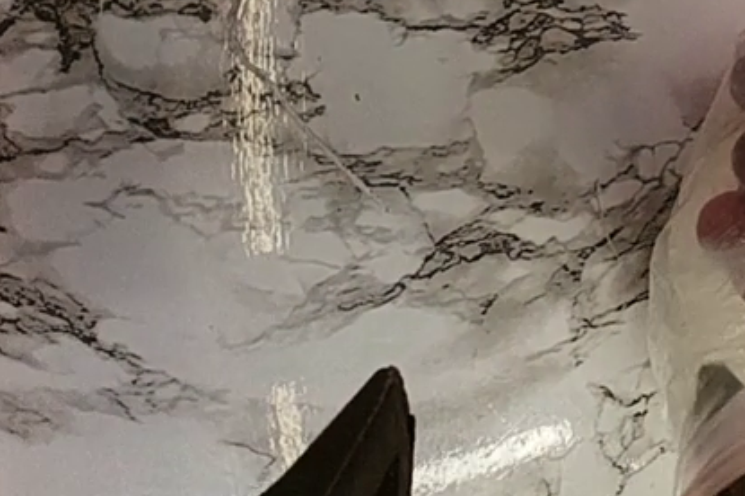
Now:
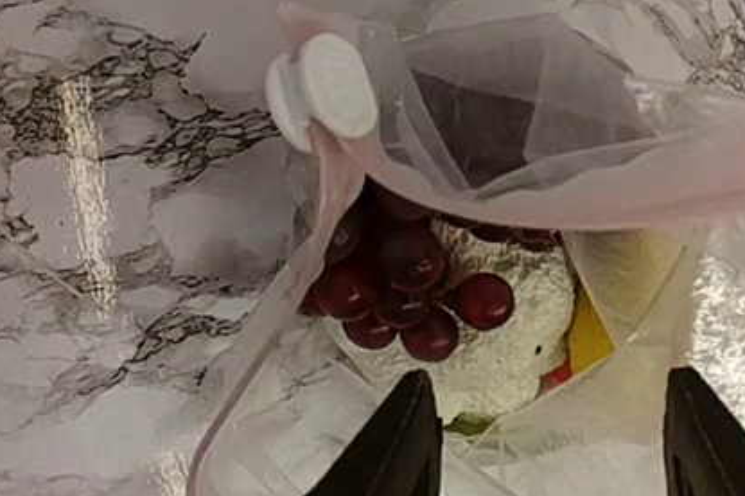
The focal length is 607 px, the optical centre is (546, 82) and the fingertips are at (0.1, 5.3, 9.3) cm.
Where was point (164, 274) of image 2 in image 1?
[472, 177]
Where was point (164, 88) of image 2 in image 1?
out of view
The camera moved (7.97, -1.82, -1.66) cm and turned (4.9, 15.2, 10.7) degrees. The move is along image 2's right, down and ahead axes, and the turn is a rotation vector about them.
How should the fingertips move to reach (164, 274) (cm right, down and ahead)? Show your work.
Match in image 1: (472, 177)
Lens distortion: too large to triangulate
Depth ≈ 18.8 cm
Right of the camera ≈ -14.3 cm
Down from the camera ≈ 7.2 cm
Offset = (right, down, depth) - fingertips = (-14.3, 7.2, 18.8) - (0.1, 5.3, 9.3) = (-14.4, 1.9, 9.5) cm
Is that point where the fingertips would close? no
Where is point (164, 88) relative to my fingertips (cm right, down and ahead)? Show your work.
Match in image 1: out of view, so can't triangulate
Depth ≈ 21.0 cm
Right of the camera ≈ -15.3 cm
Down from the camera ≈ 0.3 cm
Offset = (right, down, depth) - fingertips = (-15.3, 0.3, 21.0) - (0.1, 5.3, 9.3) = (-15.4, -5.0, 11.7) cm
Is that point where the fingertips would close? no
